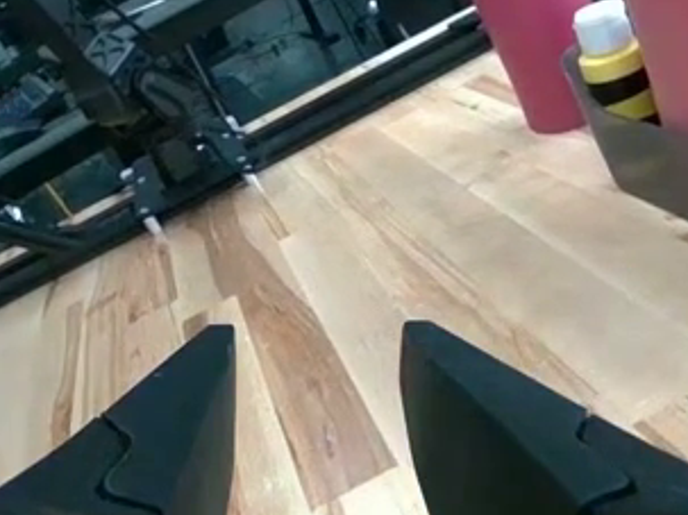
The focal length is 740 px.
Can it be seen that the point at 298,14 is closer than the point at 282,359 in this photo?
No

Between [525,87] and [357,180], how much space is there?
15.7 centimetres

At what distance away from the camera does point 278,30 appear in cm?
418.1

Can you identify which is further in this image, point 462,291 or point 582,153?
point 582,153

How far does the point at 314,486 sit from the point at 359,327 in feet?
0.384

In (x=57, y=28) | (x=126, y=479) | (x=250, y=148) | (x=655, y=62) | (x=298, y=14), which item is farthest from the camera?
(x=298, y=14)

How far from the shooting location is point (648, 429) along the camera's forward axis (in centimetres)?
30.1

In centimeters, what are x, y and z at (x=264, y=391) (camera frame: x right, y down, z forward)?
(-4.6, 7.7, 42.3)

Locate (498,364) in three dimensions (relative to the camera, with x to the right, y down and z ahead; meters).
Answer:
(0.018, 0.013, 0.092)

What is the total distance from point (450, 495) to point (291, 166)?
643mm

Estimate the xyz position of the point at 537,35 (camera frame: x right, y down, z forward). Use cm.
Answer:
(12.8, -15.0, 50.4)

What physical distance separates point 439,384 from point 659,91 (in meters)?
0.333

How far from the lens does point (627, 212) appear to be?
43.0cm

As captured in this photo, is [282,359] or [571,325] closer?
[571,325]

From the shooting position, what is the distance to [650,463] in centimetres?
6.8

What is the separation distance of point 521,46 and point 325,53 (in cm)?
349.3

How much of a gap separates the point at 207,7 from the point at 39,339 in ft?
2.309

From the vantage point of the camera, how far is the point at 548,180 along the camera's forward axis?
0.496 m

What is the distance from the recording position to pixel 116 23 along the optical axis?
0.664 meters

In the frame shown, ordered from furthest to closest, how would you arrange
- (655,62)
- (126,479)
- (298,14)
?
1. (298,14)
2. (655,62)
3. (126,479)

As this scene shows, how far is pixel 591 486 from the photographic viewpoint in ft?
0.209

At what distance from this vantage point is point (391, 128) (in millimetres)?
695

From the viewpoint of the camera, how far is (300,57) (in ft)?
12.948
